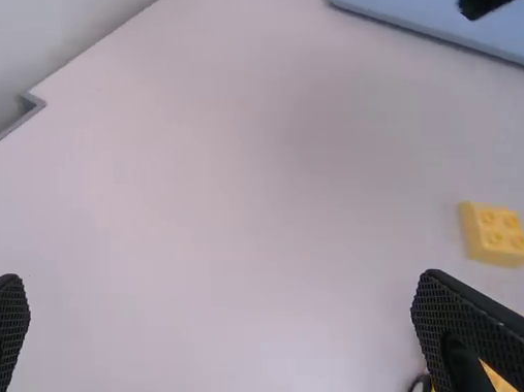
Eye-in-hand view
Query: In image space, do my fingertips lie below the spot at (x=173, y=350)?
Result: No.
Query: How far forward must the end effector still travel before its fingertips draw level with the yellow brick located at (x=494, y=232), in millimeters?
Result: ~154 millimeters.
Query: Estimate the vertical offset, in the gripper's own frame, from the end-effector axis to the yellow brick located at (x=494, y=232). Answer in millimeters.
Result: Down: 102 millimeters.
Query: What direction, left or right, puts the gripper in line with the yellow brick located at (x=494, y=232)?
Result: Right.
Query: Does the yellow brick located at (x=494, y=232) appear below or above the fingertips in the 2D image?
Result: Above.
